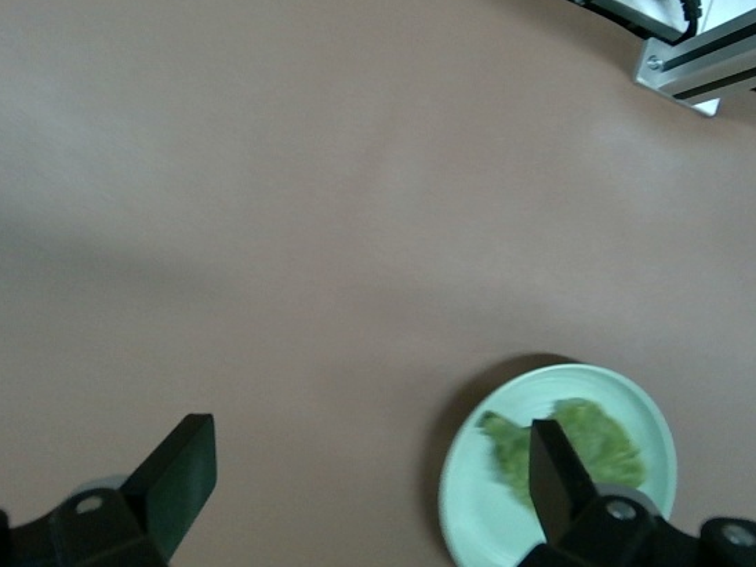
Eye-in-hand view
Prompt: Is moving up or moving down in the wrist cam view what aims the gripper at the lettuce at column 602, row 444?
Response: down

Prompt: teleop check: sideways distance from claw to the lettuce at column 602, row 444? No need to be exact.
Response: 7 in to the right

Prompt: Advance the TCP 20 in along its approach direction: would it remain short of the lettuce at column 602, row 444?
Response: no

